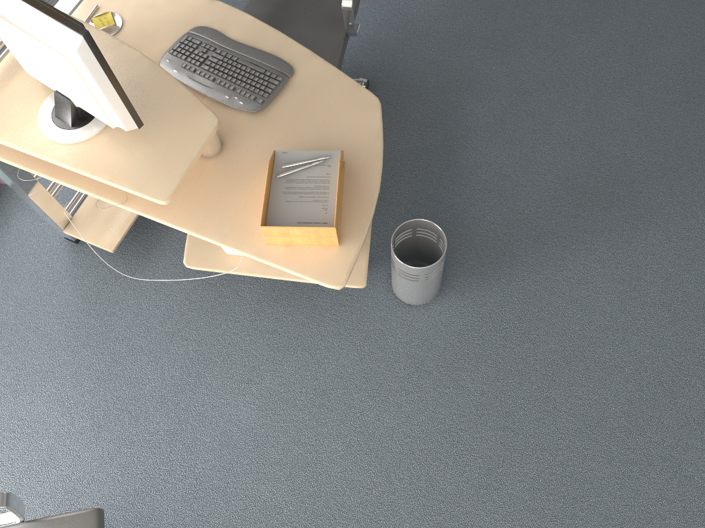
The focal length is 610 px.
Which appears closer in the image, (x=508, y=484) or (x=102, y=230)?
(x=508, y=484)

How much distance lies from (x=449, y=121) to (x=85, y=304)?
1.87 meters

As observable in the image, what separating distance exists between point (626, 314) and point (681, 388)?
34 centimetres

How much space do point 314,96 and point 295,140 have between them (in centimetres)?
19

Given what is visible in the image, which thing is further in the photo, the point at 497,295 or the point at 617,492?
the point at 497,295

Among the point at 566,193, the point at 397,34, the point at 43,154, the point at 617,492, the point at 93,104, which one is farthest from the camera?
the point at 397,34

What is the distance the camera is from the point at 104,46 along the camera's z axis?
6.84 ft

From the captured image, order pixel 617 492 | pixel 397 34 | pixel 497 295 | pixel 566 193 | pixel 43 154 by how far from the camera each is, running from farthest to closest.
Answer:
1. pixel 397 34
2. pixel 566 193
3. pixel 497 295
4. pixel 617 492
5. pixel 43 154

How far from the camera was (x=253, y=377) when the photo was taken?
97.3 inches

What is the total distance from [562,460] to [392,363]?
2.39 feet

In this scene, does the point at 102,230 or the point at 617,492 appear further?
the point at 102,230

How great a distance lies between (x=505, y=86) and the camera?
302 centimetres

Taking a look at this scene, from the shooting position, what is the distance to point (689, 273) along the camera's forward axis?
8.32ft

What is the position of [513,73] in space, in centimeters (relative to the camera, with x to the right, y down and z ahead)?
(81, -96, 305)

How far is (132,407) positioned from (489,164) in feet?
6.16

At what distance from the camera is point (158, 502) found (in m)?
2.29

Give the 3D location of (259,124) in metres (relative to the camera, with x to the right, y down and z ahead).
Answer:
(-0.32, -0.48, 2.10)

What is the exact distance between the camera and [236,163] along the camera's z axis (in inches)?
80.1

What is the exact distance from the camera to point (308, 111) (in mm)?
2109

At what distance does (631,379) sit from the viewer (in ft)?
7.77

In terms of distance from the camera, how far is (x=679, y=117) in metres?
2.87

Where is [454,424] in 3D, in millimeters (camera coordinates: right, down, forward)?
(389, 616, 2338)

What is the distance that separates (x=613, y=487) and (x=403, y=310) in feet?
3.33
